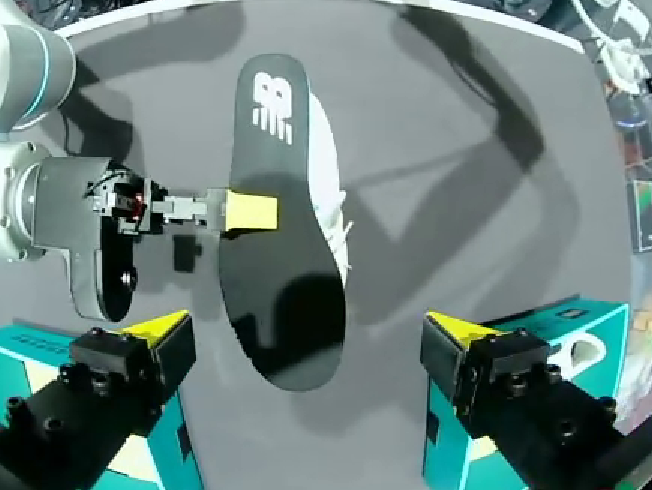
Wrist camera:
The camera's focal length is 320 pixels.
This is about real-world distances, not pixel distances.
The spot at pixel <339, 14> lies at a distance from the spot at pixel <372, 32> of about 7.1 centimetres.
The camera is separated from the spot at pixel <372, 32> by 47.1 centimetres.
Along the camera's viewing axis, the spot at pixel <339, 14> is 46.6 centimetres out.
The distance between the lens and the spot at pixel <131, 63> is 42.1 centimetres.
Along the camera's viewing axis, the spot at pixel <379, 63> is 47.0 centimetres out.
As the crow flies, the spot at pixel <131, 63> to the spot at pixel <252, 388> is 58.6 centimetres.
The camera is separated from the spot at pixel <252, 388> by 43.5 centimetres.
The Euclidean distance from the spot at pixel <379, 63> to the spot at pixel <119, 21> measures 53.6 centimetres.
